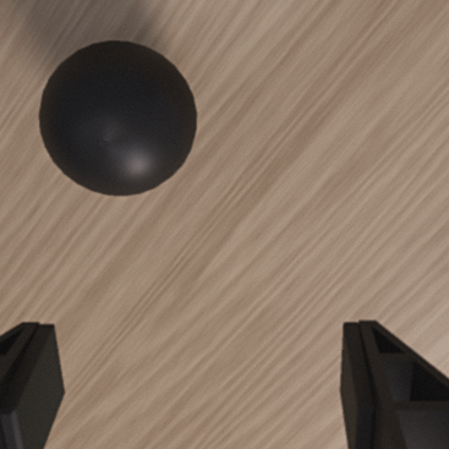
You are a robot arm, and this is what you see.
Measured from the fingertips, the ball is 2.9 inches away.
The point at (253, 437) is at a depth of 9.8 inches.
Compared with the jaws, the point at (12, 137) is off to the left.
